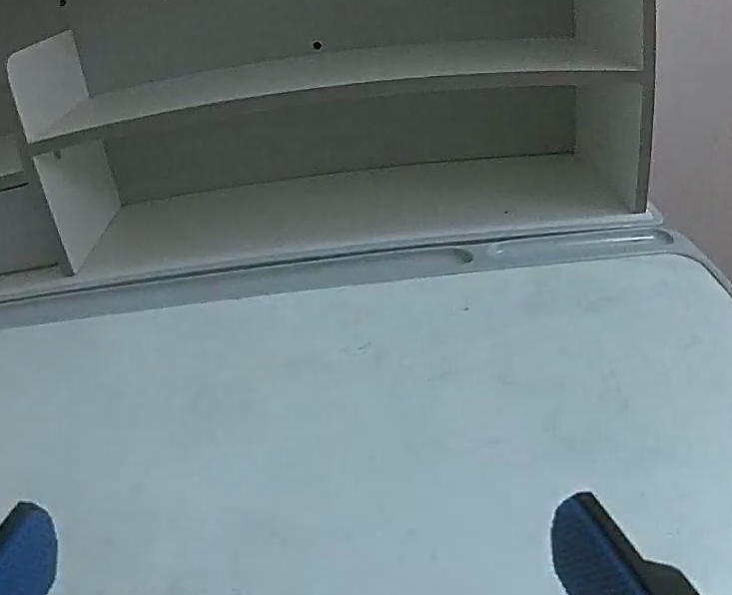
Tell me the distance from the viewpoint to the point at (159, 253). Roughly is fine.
50 centimetres

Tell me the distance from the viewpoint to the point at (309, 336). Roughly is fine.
38 centimetres

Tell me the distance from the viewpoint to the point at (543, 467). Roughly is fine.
28 centimetres

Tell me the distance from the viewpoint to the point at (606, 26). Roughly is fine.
46 centimetres

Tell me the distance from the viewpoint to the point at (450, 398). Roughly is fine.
32 centimetres

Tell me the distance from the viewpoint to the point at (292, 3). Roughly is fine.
52 centimetres

